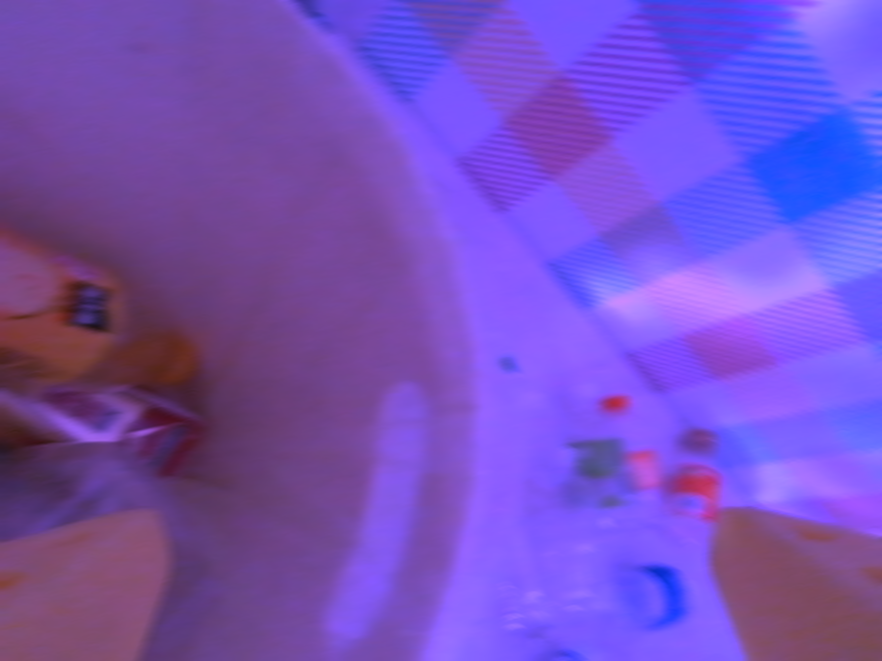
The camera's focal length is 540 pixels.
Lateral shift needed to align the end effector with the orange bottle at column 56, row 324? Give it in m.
To be in line with the orange bottle at column 56, row 324, the fingertips should slide 0.169 metres left.
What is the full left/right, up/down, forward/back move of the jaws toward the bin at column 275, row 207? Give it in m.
For the tool tip to get to the bin at column 275, row 207, move it 0.064 metres left, 0.022 metres up and 0.150 metres forward.
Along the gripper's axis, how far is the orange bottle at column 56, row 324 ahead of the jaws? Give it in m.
Only counting the approach direction, the orange bottle at column 56, row 324 is forward of the fingertip plane by 0.149 metres.
